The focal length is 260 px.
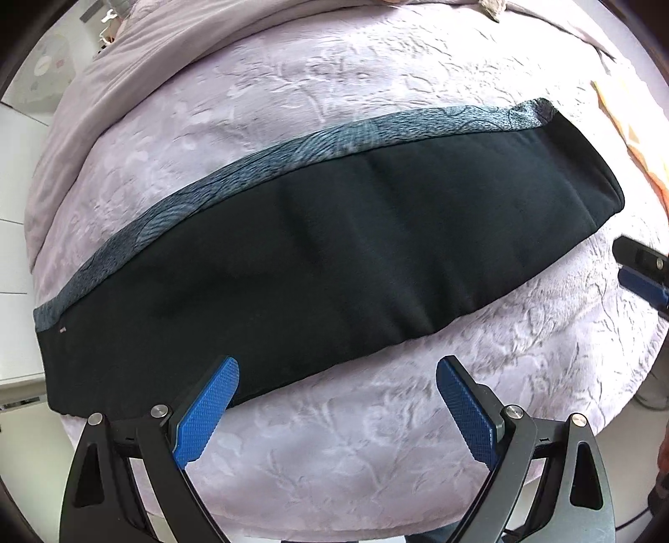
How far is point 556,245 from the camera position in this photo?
160mm

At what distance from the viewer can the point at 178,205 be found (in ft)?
0.608

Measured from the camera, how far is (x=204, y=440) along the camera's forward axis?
2.86 inches

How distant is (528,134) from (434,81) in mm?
105

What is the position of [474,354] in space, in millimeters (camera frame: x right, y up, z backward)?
(100, -51, -163)

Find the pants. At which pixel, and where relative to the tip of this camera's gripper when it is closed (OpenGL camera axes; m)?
(335, 259), offset (-0.001, 0.051, -0.043)

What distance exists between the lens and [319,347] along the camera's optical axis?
0.174 m

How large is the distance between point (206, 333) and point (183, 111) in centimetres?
24.5

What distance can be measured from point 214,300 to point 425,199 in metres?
0.175

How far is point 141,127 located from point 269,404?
1.150 feet

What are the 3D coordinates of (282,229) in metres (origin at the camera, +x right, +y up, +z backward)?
(-0.038, 0.039, -0.179)

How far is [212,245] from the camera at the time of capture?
182mm

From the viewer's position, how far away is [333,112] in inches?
7.25

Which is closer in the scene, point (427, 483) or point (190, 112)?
point (427, 483)

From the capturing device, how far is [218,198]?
184 mm

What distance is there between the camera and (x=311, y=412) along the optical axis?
17.7 centimetres

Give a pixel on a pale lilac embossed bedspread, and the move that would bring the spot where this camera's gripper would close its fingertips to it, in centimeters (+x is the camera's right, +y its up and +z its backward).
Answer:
(335, 451), offset (-0.1, -9.5, -4.0)
